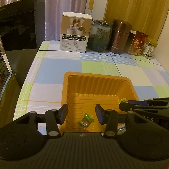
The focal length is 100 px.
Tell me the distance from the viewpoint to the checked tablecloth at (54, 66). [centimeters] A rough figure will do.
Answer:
37
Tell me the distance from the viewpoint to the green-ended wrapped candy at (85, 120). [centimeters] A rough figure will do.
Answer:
24
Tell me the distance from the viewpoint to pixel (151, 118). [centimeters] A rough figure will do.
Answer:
11
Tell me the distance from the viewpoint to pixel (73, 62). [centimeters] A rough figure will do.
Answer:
41
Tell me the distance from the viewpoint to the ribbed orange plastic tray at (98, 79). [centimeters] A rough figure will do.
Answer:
29
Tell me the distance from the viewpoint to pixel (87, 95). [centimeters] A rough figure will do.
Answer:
31
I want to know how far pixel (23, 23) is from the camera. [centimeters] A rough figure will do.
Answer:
44
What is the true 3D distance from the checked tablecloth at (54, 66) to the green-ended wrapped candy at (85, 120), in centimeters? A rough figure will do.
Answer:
25
